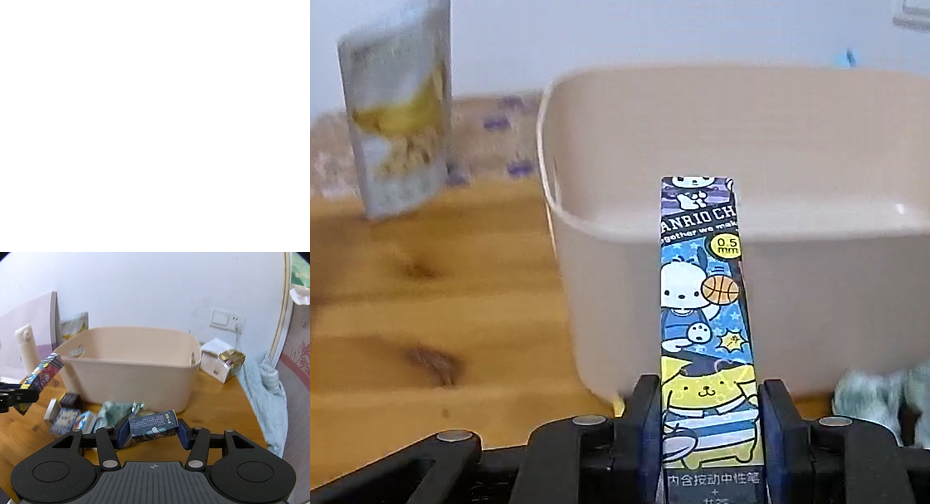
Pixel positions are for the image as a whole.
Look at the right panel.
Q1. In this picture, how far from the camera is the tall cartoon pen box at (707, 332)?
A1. 5 inches from the camera.

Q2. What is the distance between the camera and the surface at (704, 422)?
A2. That's 5 inches.

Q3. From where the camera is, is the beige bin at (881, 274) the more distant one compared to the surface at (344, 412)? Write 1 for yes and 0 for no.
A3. 0

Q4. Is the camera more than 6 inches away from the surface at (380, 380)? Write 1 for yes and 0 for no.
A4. 1

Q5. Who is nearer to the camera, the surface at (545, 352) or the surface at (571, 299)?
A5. The surface at (571, 299) is closer to the camera.

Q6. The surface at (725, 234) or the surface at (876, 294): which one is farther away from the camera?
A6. I think the surface at (876, 294).

